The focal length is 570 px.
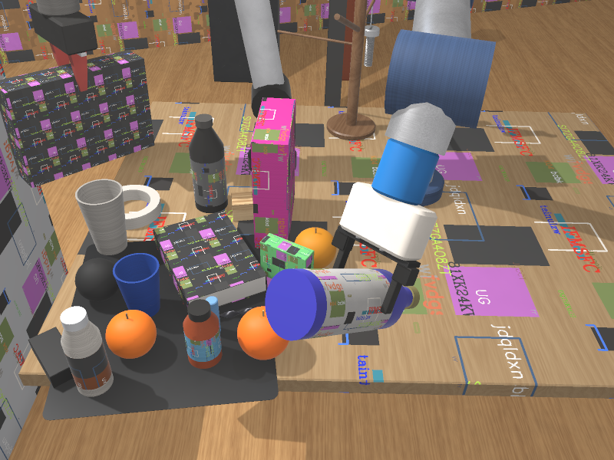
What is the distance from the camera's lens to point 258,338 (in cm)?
76.6

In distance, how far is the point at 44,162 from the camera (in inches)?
42.18

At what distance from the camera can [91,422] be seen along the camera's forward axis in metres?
1.557

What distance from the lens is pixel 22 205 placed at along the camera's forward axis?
150.8 cm

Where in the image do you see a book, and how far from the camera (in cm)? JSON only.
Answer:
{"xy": [209, 260], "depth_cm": 91.9}

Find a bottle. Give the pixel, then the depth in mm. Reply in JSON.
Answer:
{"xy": [332, 301], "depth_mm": 551}

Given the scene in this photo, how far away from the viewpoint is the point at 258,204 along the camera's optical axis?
94.0cm

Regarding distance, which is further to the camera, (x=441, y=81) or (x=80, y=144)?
(x=80, y=144)

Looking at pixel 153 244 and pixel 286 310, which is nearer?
pixel 286 310

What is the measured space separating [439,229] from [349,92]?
1.351ft

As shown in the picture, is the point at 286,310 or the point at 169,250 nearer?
the point at 286,310

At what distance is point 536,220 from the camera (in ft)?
3.557

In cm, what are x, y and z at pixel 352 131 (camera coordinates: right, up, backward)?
(10.5, 22.6, -130.9)

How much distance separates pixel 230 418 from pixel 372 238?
1.136 meters

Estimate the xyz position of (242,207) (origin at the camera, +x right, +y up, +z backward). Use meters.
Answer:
(-0.117, 0.041, -1.040)

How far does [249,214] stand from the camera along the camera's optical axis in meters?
1.052

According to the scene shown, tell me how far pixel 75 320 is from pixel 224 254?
294 millimetres

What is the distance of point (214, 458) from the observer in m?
1.484

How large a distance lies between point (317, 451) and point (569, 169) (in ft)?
3.072
